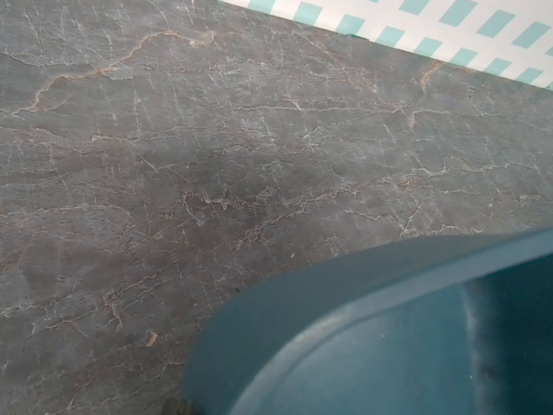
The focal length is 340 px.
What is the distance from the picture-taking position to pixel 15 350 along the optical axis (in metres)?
0.16

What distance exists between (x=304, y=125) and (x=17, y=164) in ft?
0.82

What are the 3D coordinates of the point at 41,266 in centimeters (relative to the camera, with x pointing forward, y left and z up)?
(18.3, 14.4, -3.4)

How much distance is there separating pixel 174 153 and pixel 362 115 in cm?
21.3

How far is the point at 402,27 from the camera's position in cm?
50.5

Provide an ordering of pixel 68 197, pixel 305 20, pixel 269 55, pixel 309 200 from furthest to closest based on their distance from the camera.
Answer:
pixel 305 20 → pixel 269 55 → pixel 309 200 → pixel 68 197

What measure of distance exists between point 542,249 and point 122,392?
0.19 m

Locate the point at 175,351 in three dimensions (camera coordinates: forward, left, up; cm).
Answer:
(20.0, 6.2, -8.4)

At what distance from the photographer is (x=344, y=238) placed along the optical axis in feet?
1.00

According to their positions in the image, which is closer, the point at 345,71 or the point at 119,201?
the point at 119,201

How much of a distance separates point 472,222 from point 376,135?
12.0 centimetres

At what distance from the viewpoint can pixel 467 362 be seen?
181 millimetres

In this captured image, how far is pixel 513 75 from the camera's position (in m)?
0.61

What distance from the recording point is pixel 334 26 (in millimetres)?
482

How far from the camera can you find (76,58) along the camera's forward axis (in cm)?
26.3

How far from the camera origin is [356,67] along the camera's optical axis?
1.408 ft

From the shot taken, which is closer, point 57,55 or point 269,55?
point 57,55
